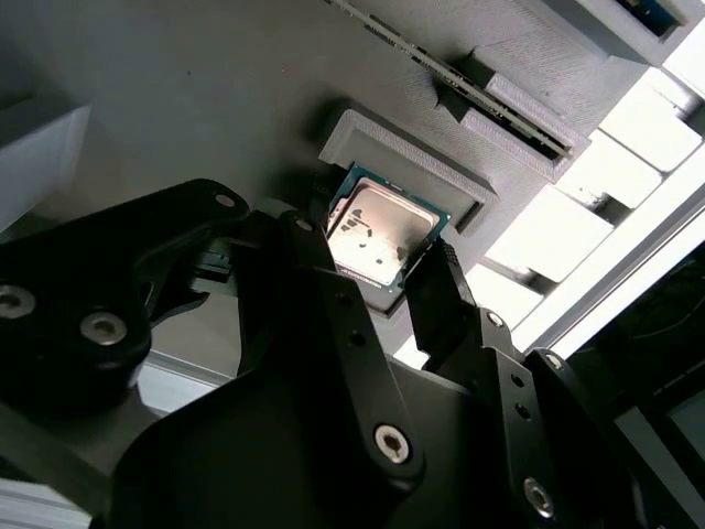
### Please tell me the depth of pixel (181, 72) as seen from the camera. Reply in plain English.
Somewhere near 0.128 m.

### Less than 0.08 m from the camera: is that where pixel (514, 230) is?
No

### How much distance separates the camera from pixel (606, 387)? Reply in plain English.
Close to 1.499 m.

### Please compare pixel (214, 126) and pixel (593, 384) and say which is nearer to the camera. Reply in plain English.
Pixel (214, 126) is closer to the camera.

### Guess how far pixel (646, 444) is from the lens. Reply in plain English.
Close to 1.396 m.

